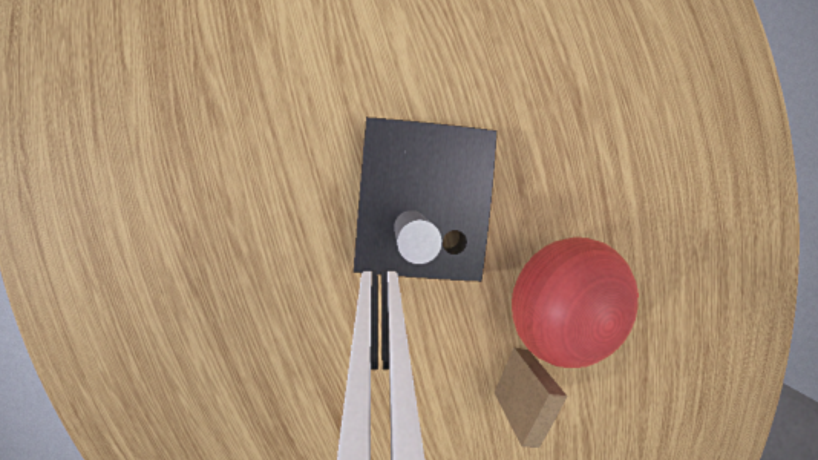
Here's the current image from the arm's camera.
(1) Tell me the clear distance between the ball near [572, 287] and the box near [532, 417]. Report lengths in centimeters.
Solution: 0.8
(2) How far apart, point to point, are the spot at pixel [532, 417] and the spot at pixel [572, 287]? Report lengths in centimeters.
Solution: 7.1
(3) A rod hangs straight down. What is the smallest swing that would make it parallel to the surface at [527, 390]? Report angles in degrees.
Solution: 0
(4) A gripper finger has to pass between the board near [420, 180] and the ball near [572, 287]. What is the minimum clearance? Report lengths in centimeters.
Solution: 1.7
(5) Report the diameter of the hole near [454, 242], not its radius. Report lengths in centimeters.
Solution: 1.2
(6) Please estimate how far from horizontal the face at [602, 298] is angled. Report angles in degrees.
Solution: 23
